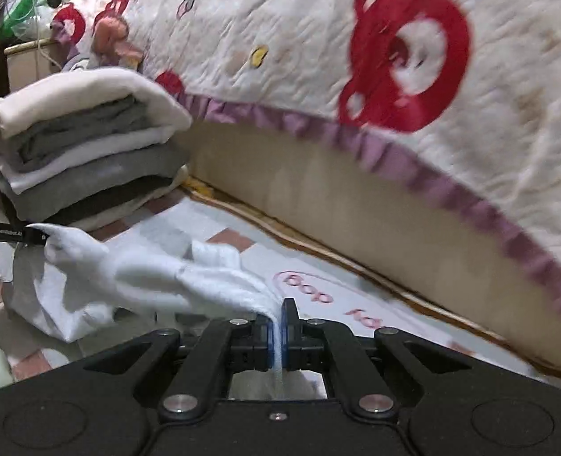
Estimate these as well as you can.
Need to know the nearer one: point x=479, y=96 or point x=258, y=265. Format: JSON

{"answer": "point x=479, y=96"}

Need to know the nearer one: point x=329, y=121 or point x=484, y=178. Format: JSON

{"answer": "point x=484, y=178"}

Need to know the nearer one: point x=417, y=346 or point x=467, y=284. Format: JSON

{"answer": "point x=417, y=346"}

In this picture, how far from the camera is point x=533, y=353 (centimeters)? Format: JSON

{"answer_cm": 39.3}

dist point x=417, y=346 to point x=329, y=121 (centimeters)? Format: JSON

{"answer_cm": 46.3}

